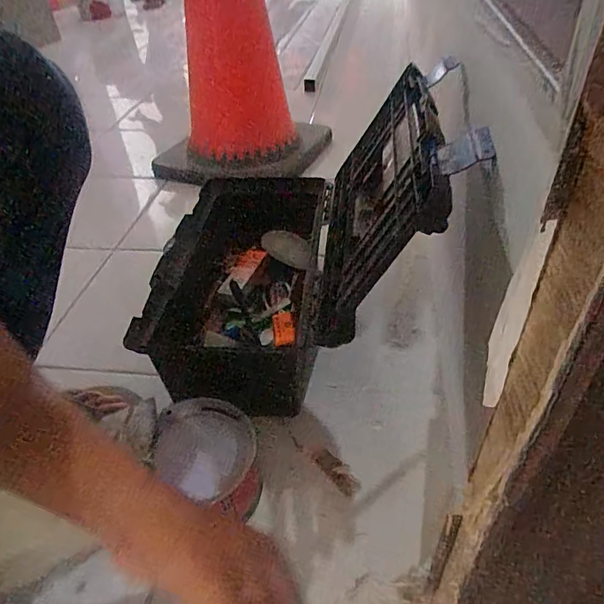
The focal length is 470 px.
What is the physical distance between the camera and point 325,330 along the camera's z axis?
19.47 inches

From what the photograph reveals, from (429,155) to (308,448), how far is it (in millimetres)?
352

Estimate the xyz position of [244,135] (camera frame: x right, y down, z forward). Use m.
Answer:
(-0.140, -0.408, 1.154)

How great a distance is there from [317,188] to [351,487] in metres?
0.453

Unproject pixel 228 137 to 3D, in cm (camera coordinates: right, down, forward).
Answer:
(-18.2, -40.9, 117.2)

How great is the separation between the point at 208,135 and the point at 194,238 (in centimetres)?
59.5

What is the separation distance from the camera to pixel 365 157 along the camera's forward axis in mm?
628

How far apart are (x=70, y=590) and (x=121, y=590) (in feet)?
0.163

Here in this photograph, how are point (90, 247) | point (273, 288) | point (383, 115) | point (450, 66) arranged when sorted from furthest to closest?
point (90, 247), point (273, 288), point (383, 115), point (450, 66)

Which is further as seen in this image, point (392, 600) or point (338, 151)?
point (338, 151)

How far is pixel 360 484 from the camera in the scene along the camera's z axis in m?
0.523

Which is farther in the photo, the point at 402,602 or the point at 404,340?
the point at 404,340

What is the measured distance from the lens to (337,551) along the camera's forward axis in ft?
1.566

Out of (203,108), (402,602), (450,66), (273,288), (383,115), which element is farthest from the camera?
(203,108)

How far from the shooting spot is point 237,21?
3.145 feet

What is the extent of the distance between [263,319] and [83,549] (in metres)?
0.333

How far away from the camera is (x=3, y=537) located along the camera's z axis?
1.602 ft

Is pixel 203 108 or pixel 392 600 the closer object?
pixel 392 600

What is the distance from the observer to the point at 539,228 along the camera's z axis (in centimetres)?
16.1

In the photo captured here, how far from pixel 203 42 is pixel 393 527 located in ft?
3.317

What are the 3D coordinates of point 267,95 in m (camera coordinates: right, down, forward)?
(-0.078, -0.464, 1.057)

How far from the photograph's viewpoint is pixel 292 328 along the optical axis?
52.0 cm

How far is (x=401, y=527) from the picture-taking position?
0.482 meters
